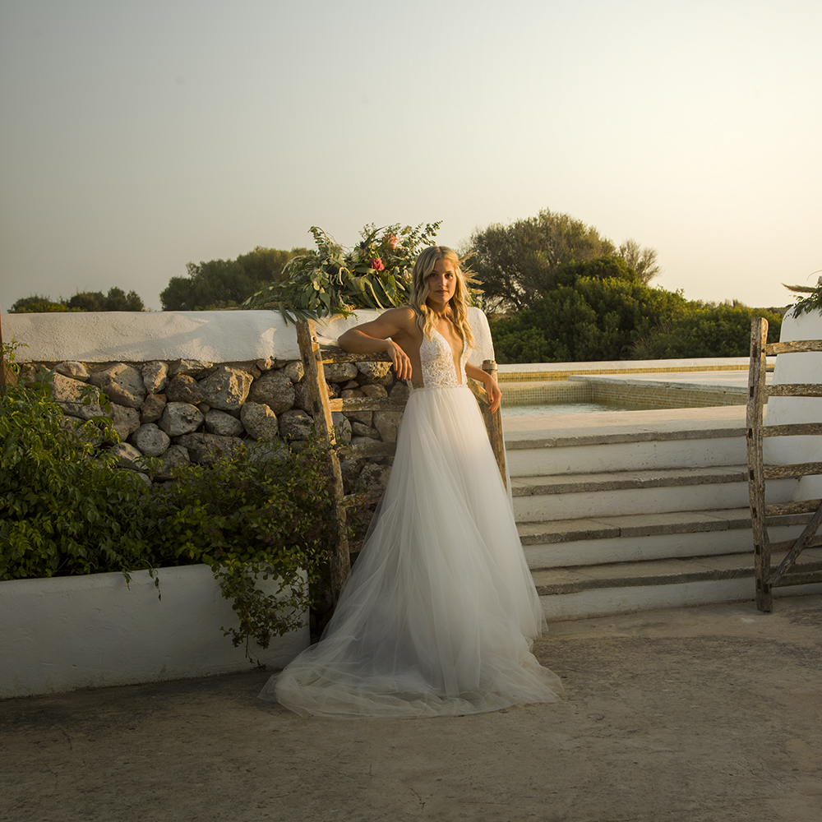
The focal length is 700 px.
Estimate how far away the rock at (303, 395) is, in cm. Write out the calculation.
Edges: (304, 379), (309, 415)
Actual size ≈ 19.7 cm
Size in pixels = √((309 − 304)² + (415 − 379)²) = 36 px
Depth = focal length × actual size ÷ size in pixels = 700 × 19.7 ÷ 36 = 383.1 cm
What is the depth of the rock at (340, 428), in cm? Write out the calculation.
Edges: (339, 411), (345, 445)
Actual size ≈ 18.6 cm
Size in pixels = √((345 − 339)² + (445 − 411)²) = 35 px
Depth = focal length × actual size ÷ size in pixels = 700 × 18.6 ÷ 35 = 372.0 cm
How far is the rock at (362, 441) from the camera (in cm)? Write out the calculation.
Edges: (350, 441), (377, 441)
Actual size ≈ 15.0 cm
Size in pixels = 377 − 350 = 27 px
Depth = focal length × actual size ÷ size in pixels = 700 × 15.0 ÷ 27 = 388.9 cm
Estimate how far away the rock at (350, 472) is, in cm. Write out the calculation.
Edges: (351, 458), (351, 490)
Actual size ≈ 18.1 cm
Size in pixels = 490 − 458 = 32 px
Depth = focal length × actual size ÷ size in pixels = 700 × 18.1 ÷ 32 = 395.9 cm
